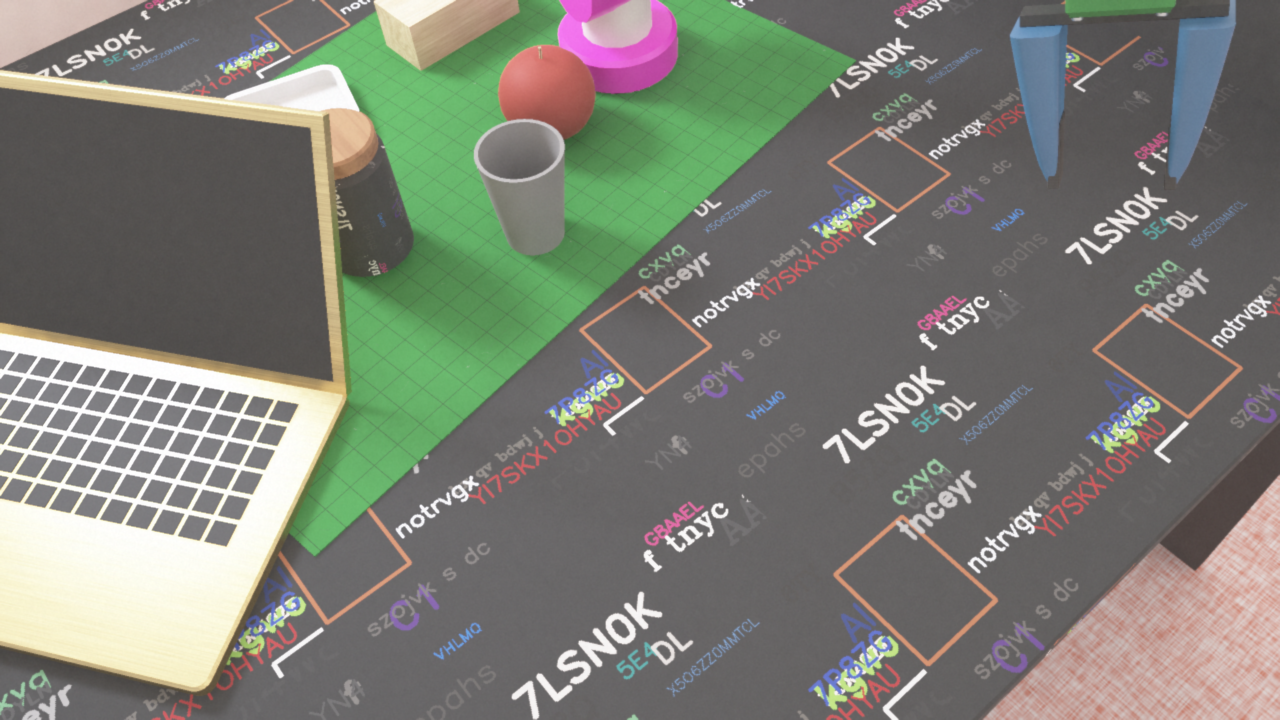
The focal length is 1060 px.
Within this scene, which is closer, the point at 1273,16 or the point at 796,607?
the point at 796,607

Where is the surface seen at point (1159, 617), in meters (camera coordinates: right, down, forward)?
(0.613, 0.304, 1.250)

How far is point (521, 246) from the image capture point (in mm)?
814

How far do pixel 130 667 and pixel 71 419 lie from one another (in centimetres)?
20.1

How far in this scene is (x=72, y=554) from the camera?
677 mm

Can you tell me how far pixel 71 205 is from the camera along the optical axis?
721 mm

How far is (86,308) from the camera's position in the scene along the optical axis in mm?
758

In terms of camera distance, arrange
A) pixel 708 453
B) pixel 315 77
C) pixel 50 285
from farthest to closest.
pixel 315 77, pixel 50 285, pixel 708 453

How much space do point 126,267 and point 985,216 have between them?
63.1 centimetres

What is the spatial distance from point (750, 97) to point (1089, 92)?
0.938 ft

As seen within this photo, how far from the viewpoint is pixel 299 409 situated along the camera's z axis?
2.408 feet

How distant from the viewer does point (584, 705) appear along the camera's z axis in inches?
24.24

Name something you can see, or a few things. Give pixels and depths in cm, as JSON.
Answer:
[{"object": "laptop", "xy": [158, 366], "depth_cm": 76.3}, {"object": "jar", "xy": [366, 198], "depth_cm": 75.2}]

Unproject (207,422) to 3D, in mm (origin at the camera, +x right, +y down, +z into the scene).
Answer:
(-299, 43, 732)

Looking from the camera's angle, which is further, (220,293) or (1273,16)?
(1273,16)

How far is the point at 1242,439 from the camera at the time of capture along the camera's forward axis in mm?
694

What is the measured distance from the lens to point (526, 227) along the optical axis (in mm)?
791

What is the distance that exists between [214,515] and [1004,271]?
0.581 m
